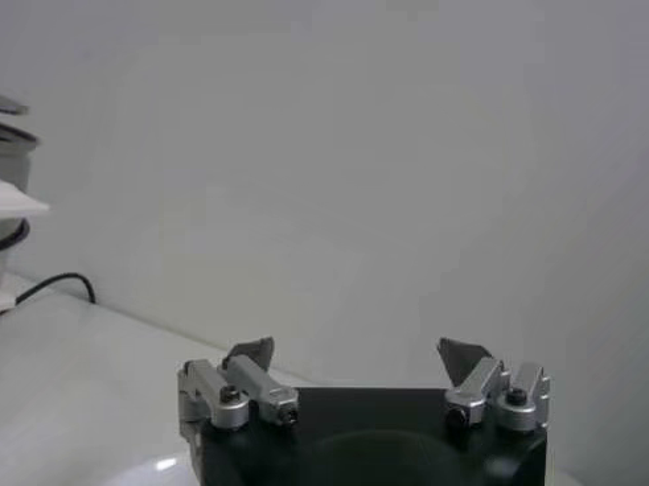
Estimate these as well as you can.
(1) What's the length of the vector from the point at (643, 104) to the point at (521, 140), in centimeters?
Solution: Just about 11.9 centimeters.
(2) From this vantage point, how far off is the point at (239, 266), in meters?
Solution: I'd estimate 0.550 meters.
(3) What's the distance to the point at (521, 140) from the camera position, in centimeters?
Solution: Roughly 45.5 centimeters from the viewpoint.
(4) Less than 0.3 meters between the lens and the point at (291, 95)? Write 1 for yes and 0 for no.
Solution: 0
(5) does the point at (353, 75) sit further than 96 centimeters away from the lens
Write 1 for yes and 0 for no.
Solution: 0
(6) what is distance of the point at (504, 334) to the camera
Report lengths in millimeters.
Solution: Maybe 483 millimeters.
